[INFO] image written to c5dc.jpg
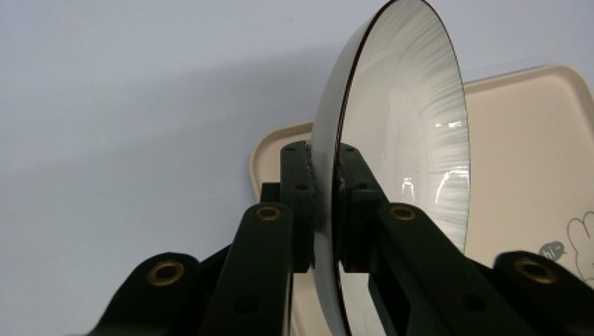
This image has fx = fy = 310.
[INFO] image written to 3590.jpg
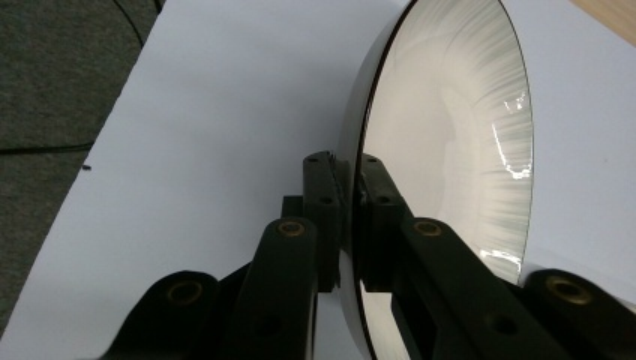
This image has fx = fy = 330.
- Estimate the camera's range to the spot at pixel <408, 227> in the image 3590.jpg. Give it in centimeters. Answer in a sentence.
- The depth is 7.7 cm.
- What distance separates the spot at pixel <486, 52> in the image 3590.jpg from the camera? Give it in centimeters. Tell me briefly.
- Around 17.1 cm.
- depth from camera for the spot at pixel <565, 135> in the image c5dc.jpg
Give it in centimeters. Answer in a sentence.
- The camera is 32.6 cm from the spot at pixel <565, 135> in the image c5dc.jpg.
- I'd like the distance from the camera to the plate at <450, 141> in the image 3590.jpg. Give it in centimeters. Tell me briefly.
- Depth: 18.8 cm.
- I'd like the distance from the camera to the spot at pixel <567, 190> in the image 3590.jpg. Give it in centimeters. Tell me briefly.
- Depth: 23.3 cm.
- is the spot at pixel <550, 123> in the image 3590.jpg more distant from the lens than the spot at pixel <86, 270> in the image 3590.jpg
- yes
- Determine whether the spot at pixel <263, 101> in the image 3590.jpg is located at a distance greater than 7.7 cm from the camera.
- yes
